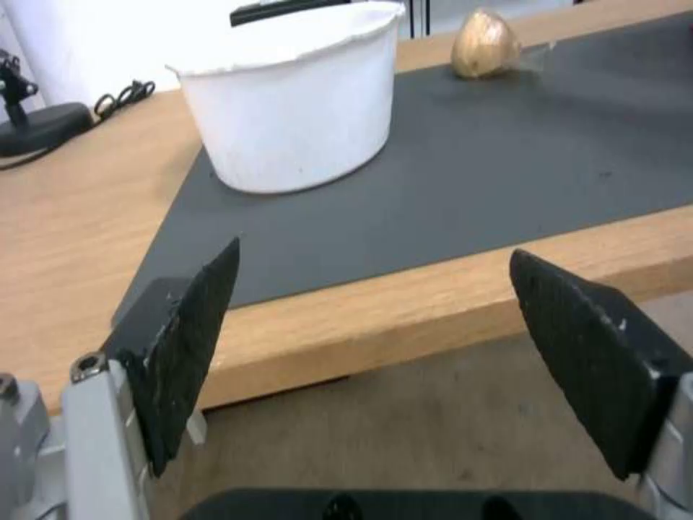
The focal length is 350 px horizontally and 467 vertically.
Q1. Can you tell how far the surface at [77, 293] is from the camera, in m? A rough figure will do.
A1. 0.26 m

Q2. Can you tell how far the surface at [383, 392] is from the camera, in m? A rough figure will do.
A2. 1.15 m

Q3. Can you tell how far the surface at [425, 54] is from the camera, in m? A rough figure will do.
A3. 0.61 m

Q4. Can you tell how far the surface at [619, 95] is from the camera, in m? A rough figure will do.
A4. 0.37 m

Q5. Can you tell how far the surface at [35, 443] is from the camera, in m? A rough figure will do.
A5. 0.07 m

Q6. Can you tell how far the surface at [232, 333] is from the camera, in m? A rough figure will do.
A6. 0.21 m

